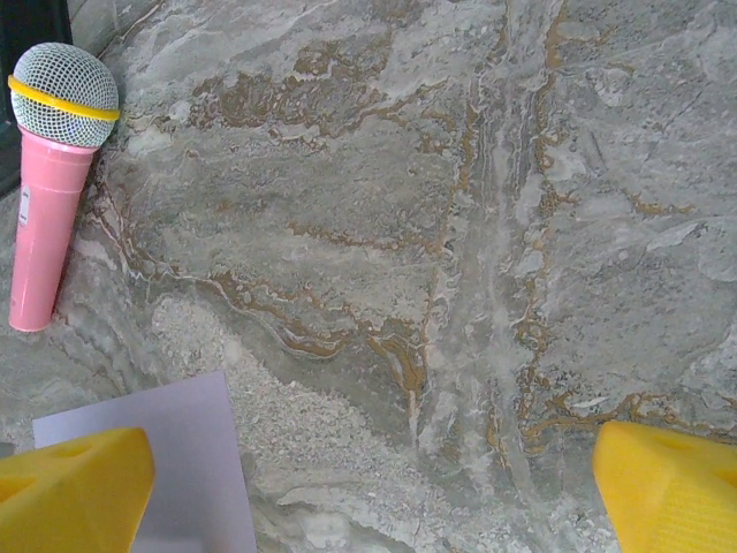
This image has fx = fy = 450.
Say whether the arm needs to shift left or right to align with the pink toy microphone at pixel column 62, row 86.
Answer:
left
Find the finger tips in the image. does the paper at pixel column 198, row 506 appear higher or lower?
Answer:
lower
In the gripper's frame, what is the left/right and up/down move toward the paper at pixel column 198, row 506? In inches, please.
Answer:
left: 3.6, down: 5.4
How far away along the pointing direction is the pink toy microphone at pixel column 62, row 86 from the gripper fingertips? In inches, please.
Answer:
7.3
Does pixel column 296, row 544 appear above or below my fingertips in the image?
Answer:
below
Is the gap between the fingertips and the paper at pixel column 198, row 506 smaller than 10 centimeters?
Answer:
no
